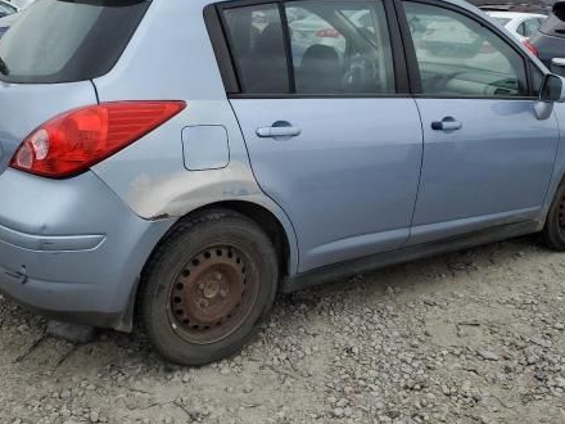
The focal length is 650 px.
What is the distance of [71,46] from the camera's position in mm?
2487

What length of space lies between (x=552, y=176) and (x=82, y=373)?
2792mm

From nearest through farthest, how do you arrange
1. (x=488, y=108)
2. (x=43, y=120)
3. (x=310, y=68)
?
(x=43, y=120) < (x=310, y=68) < (x=488, y=108)

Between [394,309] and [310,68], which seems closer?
[310,68]

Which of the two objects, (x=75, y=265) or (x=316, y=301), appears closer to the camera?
(x=75, y=265)

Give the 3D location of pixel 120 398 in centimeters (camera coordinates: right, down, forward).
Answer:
(-64, 73, 259)

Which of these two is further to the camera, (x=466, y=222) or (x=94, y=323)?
(x=466, y=222)

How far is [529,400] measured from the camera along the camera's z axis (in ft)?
9.06

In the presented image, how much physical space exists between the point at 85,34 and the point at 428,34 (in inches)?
66.1

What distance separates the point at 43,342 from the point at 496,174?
2390mm

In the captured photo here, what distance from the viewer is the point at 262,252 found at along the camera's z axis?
2758 mm

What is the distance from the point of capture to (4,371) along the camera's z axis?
2679mm

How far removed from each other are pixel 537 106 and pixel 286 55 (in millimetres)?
1640

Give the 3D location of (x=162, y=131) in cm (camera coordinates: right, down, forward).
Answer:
(-44, -29, 236)

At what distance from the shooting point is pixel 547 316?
3463 mm

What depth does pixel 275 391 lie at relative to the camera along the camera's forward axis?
8.86 feet

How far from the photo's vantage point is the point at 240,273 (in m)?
2.76

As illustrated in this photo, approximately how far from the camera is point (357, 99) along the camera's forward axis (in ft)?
9.62

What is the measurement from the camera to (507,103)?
3.50 metres

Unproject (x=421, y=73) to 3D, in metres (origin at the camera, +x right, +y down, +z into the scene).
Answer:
(0.68, -0.67, 3.17)

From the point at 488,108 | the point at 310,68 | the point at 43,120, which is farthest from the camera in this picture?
the point at 488,108

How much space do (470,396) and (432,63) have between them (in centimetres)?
157

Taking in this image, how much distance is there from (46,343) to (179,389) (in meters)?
0.67
